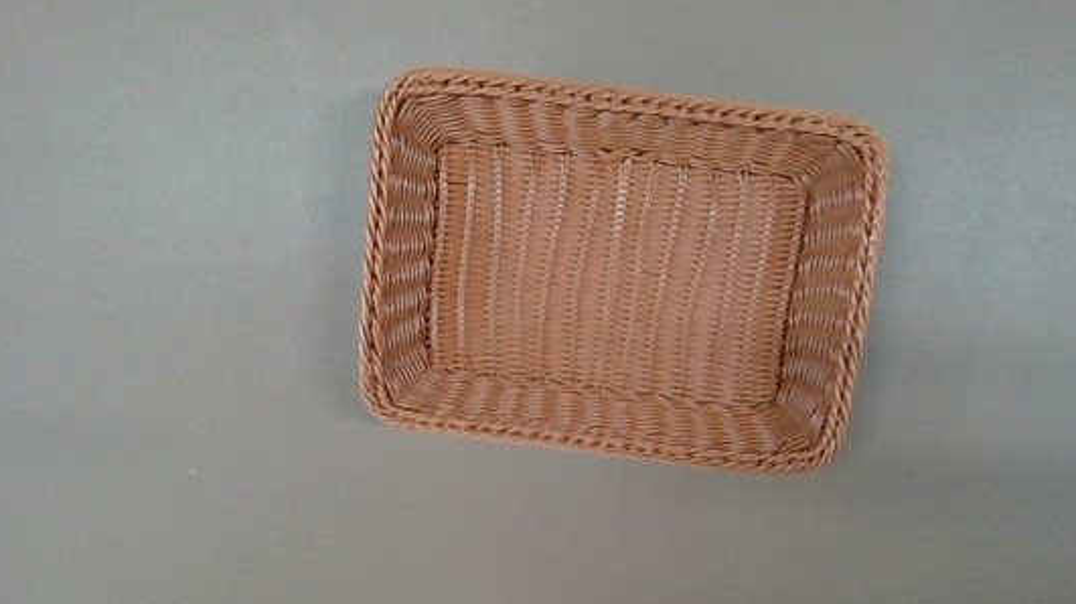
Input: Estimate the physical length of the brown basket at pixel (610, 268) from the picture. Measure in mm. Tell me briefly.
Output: Lengthwise, the brown basket at pixel (610, 268) comes in at around 343 millimeters.
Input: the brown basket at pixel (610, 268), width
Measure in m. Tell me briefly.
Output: The brown basket at pixel (610, 268) measures 0.245 meters across.
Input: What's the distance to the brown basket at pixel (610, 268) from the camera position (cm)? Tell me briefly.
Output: From the lens, the brown basket at pixel (610, 268) is about 59.4 centimeters away.
